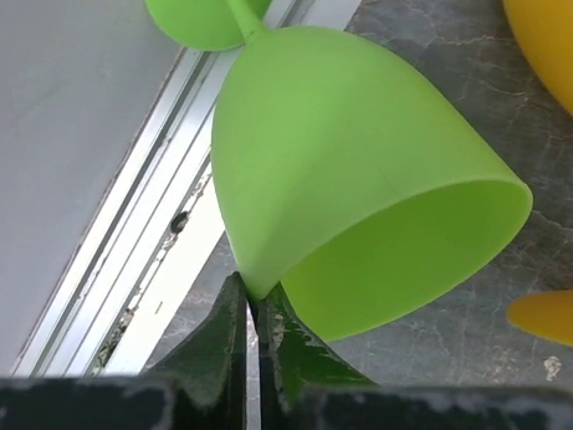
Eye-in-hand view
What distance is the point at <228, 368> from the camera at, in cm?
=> approx. 8.0 cm
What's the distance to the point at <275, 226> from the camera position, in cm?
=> approx. 12.7 cm
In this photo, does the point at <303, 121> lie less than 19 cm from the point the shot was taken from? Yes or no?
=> yes
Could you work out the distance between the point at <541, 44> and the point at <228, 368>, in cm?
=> approx. 14.5 cm
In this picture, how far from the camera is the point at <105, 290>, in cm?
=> approx. 26.9 cm
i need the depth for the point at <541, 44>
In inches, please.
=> approx. 6.3 in
